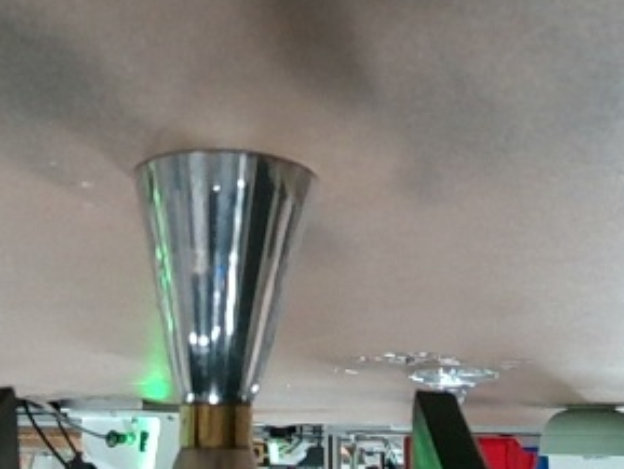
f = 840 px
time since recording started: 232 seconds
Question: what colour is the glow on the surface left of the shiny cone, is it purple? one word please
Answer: green

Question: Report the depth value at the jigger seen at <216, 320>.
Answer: The jigger seen at <216, 320> appears at a camera distance of 0.172 metres.

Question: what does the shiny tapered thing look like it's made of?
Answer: polished metal, maybe steel

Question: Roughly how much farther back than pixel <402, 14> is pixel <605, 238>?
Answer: The range offset of pixel <605, 238> beyond pixel <402, 14> is 0.122 metres.

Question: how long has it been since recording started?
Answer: 232 seconds

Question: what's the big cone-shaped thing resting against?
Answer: its wide end is resting on the plain greyish-beige surface.

